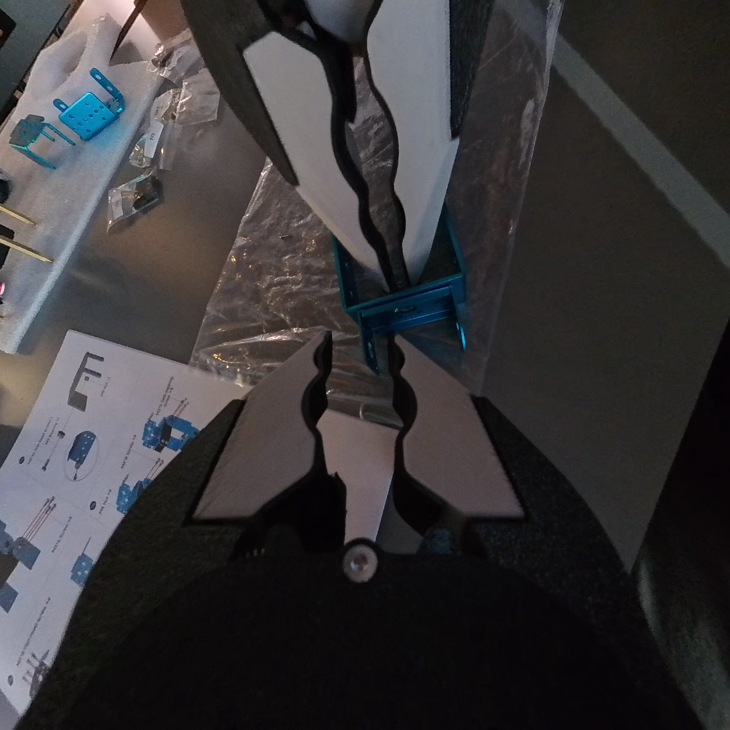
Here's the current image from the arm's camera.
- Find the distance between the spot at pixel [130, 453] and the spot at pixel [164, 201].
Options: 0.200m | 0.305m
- 0.200m
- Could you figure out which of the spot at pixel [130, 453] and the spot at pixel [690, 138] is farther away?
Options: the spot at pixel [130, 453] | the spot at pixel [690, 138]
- the spot at pixel [130, 453]
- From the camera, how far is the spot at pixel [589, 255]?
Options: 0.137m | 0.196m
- 0.137m
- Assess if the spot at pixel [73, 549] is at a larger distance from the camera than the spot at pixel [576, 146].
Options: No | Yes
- Yes
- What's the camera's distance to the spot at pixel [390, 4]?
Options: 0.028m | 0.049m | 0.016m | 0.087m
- 0.087m
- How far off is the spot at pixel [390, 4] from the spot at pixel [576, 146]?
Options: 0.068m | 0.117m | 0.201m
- 0.117m
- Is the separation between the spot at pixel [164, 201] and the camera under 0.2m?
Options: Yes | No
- No
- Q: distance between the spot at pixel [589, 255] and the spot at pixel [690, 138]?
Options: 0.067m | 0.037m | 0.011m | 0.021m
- 0.067m
